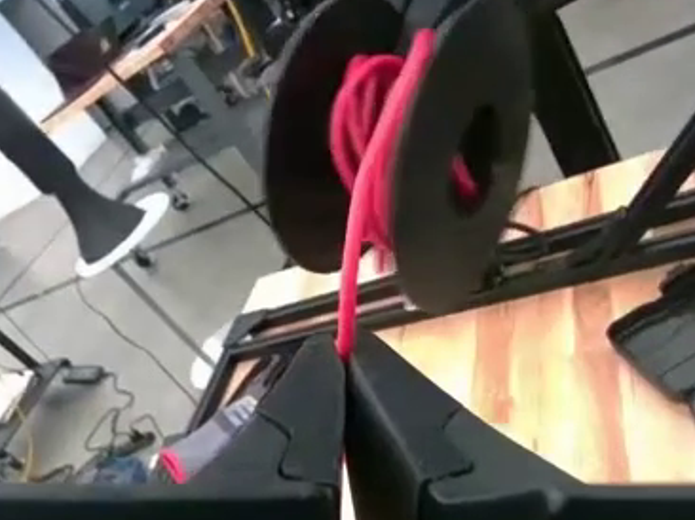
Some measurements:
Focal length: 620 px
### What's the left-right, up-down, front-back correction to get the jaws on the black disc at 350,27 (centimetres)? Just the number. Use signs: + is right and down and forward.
+0.3, -5.6, +5.2

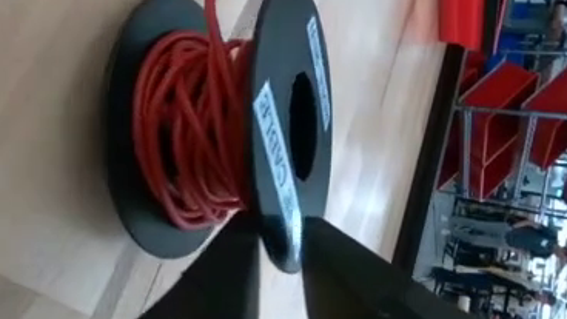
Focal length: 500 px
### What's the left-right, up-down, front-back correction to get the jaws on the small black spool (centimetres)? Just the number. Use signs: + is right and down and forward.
+0.0, -2.9, +0.4

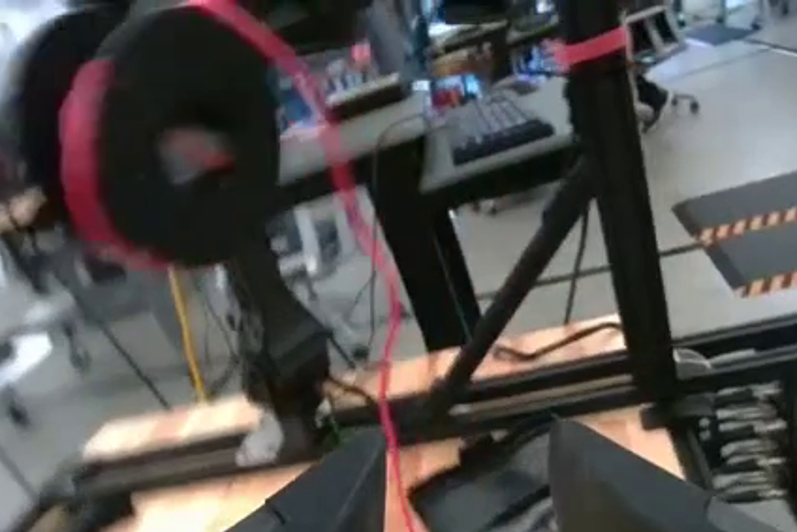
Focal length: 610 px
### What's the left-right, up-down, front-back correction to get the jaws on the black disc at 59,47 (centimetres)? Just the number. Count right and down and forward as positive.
-15.9, -8.5, +17.6

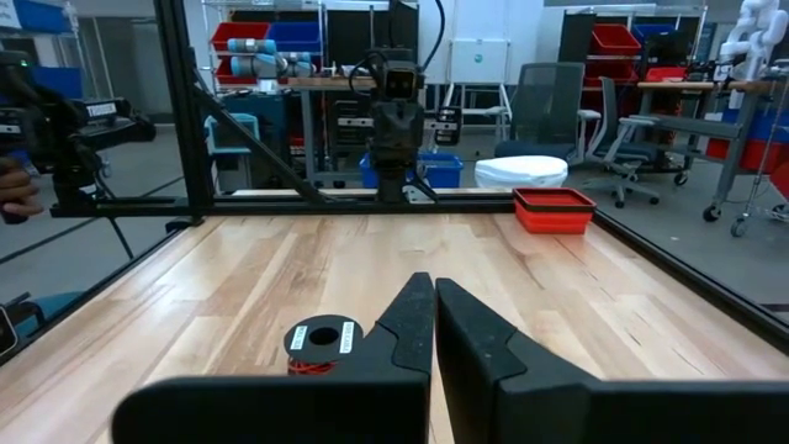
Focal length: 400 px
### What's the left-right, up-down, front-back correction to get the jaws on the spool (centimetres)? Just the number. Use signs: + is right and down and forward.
-7.6, +16.0, +19.3

